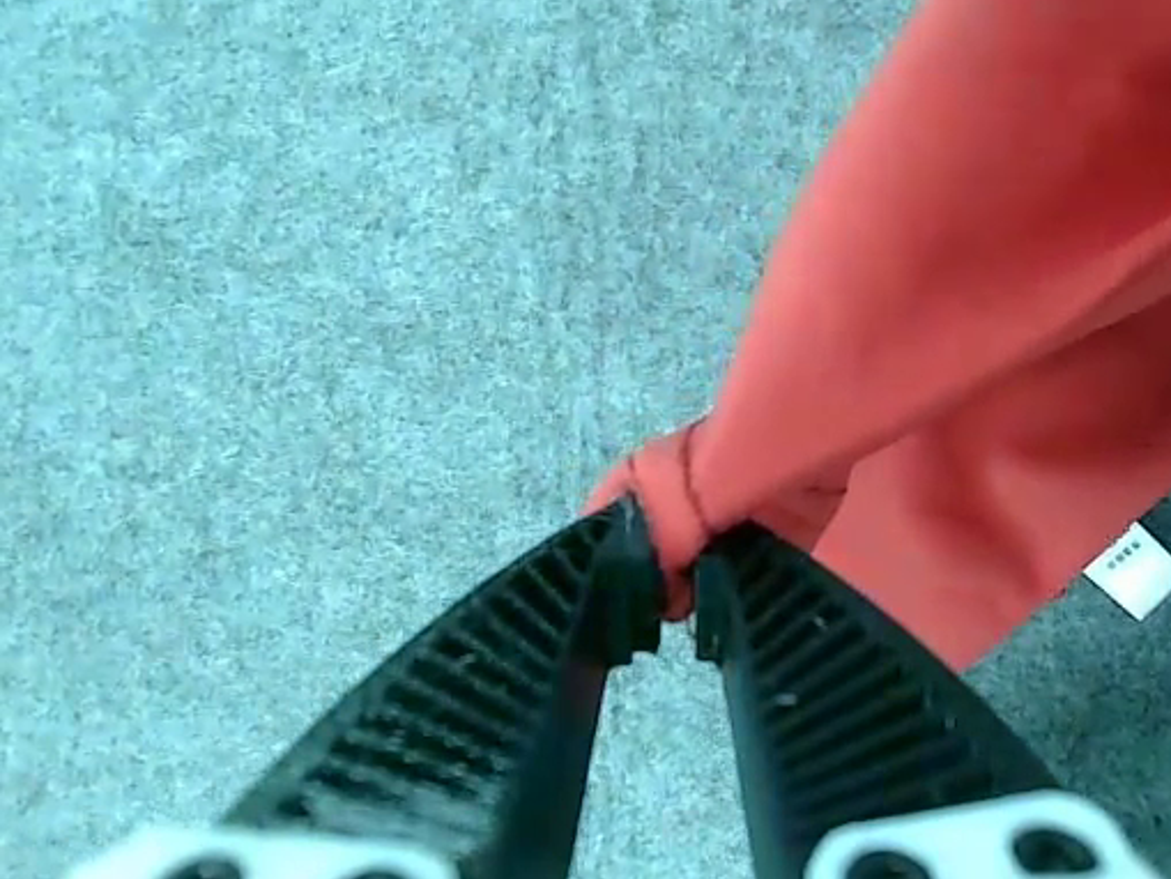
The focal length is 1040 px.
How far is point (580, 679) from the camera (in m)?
0.107
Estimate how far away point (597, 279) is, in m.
0.268
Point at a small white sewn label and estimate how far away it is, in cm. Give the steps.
Position in the image: (1133, 574)
Endpoints: (1110, 598), (1162, 546)
Size in pixels = sqrt((1162 - 1110)^2 + (598 - 546)^2) = 74 px
Actual size ≈ 1.6 cm
Depth = focal length * actual size / size in pixels = 1040 * 1.6 / 74 = 22.5 cm
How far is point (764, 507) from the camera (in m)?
0.132
